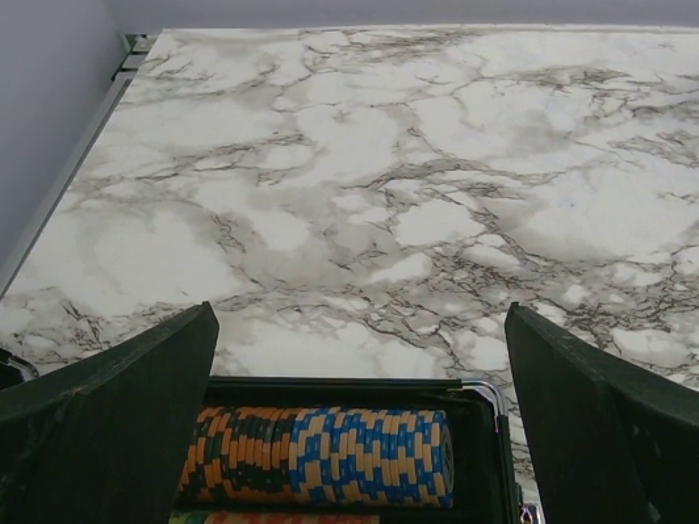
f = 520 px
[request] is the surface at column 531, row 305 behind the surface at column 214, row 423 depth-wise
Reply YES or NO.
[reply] YES
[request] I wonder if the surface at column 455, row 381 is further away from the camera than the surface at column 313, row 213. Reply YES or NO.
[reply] NO
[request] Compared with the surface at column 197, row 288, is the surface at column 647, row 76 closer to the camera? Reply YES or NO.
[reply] NO
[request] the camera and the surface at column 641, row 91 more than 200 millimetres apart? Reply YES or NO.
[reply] YES
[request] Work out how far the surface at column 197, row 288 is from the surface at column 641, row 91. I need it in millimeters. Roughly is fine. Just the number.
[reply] 384
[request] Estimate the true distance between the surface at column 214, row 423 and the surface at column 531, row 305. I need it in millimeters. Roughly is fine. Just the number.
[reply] 185
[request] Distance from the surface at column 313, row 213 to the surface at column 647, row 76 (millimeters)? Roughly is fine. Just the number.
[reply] 317
